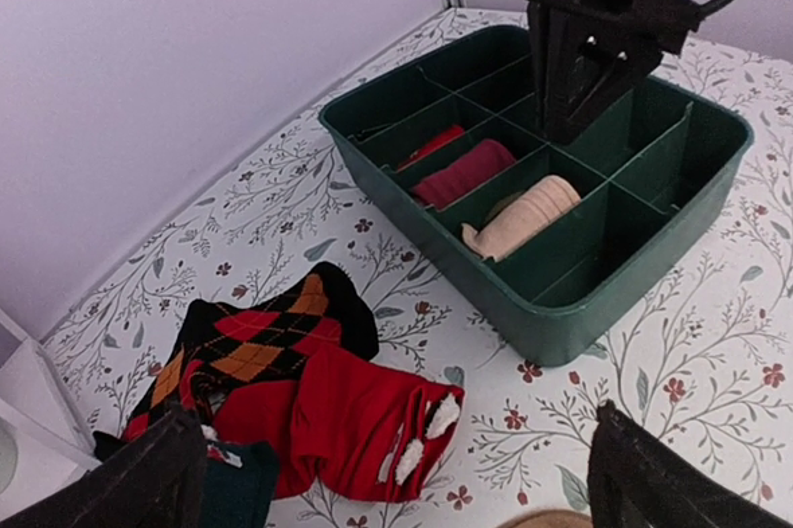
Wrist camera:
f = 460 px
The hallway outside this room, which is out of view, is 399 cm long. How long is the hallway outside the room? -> 399 cm
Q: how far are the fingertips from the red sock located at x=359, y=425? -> 19.0 cm
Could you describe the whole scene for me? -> A dark green organizer with divided compartments sits on a white surface patterned with flowers and leaves, and a few of its sections hold rolled-up fabric items. Beside it is a loose pile of clothing in red, black and orange, some of it with a diamond pattern. Black gripper parts show at the edges, and a pale wall runs along the back.
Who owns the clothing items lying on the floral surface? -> The photo can't tell me that.
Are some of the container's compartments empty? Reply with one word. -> Yes
